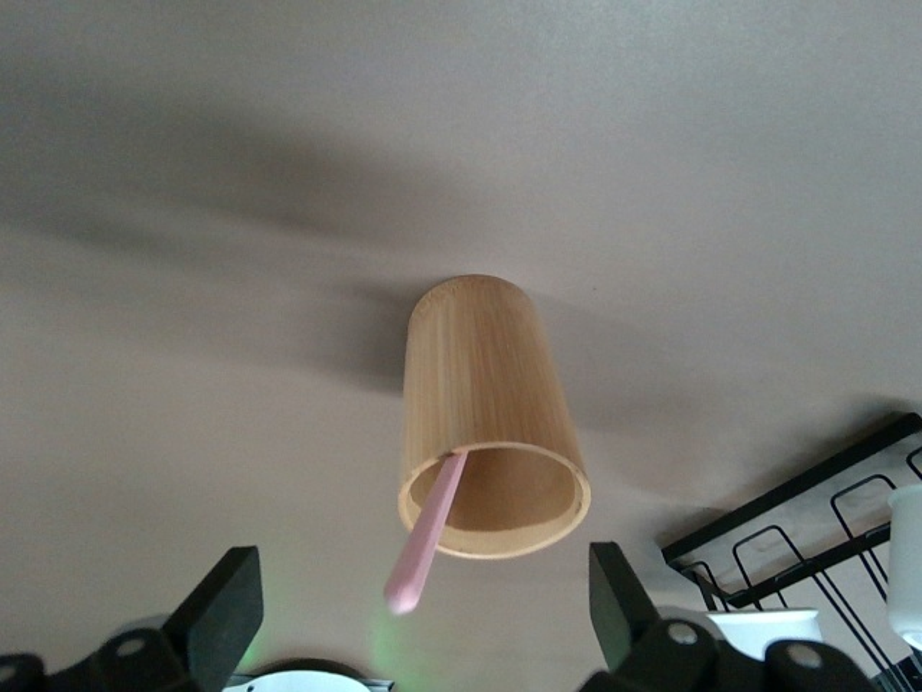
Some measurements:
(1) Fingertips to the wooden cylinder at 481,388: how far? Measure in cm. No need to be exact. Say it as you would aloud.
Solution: nine centimetres
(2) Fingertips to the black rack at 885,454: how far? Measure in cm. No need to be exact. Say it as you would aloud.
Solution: forty centimetres
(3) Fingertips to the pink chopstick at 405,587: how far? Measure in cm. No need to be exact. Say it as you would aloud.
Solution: three centimetres
